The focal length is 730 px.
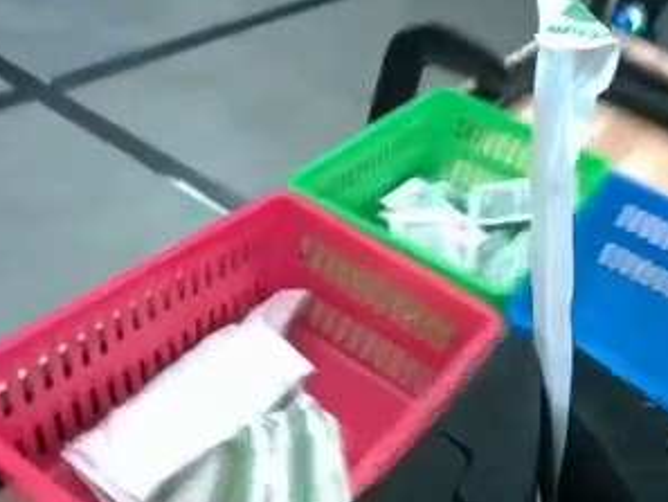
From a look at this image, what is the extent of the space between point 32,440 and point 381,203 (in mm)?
205

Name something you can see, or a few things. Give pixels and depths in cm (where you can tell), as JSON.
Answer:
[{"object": "green bin", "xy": [446, 174], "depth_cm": 43.5}, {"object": "red bin", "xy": [374, 372], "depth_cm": 31.6}, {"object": "narrow pale green-white strip", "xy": [554, 219]}]

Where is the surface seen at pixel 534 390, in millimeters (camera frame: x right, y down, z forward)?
(23, 16, 83)

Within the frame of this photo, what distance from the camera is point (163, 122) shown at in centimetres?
200.9

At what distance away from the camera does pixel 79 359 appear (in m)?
0.261

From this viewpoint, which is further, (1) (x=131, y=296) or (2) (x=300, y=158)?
(2) (x=300, y=158)

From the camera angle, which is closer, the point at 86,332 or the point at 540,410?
the point at 540,410

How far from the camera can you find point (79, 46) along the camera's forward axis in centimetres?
225.9

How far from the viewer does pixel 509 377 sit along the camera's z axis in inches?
3.44

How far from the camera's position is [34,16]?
2350 millimetres

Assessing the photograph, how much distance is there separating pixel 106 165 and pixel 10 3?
90.0 cm

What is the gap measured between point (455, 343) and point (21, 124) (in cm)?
183.7

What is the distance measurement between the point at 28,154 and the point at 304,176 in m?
1.642

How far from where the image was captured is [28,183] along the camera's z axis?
173.8 cm

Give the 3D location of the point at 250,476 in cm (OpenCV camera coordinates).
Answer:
(-2.7, 7.5, 25.4)

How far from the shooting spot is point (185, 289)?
0.953ft

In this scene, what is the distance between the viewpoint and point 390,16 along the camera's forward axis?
2.831 metres

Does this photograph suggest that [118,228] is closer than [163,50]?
Yes
